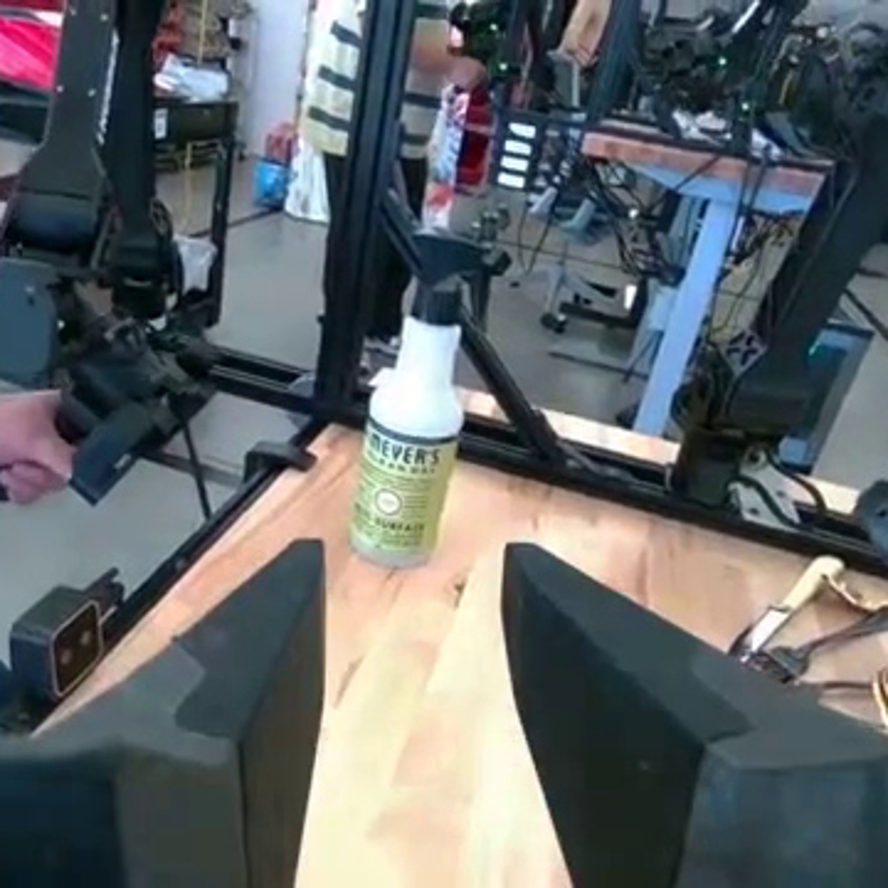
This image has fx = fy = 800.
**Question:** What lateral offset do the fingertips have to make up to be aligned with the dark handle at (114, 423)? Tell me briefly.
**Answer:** Roughly 0.149 meters left.

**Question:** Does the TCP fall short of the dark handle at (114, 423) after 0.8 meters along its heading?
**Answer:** no

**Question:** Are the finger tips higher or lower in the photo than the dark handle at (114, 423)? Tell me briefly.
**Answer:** In the photo, the finger tips appear lower than the dark handle at (114, 423).

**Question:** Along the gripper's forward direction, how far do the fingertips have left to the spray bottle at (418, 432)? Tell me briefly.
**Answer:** Roughly 0.426 meters.

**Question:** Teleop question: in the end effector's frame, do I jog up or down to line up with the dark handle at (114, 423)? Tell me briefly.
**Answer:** Go down.

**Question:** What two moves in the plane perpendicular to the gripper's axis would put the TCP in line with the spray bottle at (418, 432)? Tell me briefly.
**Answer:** You'd move 0.040 meters right and 0.138 meters down.

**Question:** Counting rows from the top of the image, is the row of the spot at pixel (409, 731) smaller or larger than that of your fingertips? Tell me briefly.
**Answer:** The row number is larger for the spot at pixel (409, 731).

